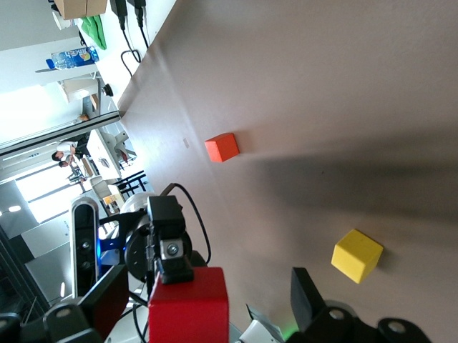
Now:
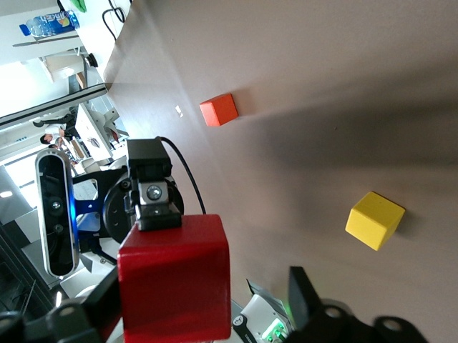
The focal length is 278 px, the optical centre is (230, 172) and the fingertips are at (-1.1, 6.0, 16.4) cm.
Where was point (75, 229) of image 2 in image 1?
[99, 264]
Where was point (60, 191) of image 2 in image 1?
[89, 234]
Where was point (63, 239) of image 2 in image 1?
[90, 274]
